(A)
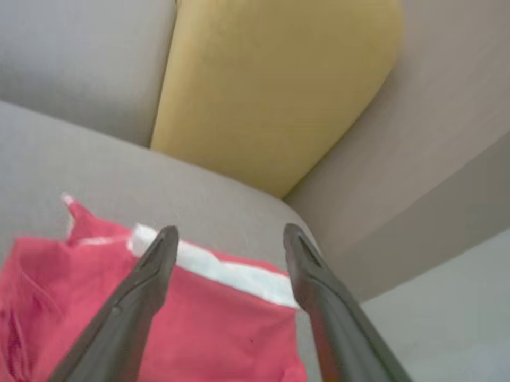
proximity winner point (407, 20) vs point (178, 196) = point (178, 196)
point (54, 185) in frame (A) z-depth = 23.4 cm
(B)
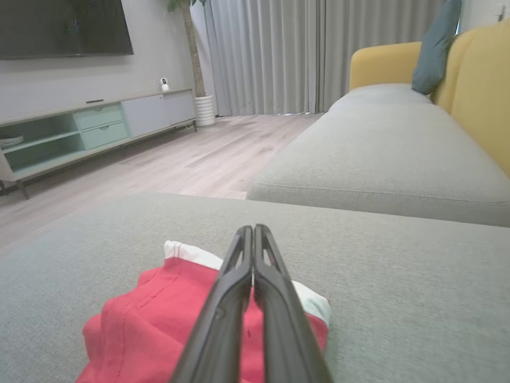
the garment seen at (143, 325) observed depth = 15.5 cm
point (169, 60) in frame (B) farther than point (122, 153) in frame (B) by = 59.5 cm
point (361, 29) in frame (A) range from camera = 37.9 cm
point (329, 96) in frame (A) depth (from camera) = 42.4 cm
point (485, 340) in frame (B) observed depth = 16.9 cm
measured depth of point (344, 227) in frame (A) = 44.4 cm
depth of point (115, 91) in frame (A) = 46.6 cm
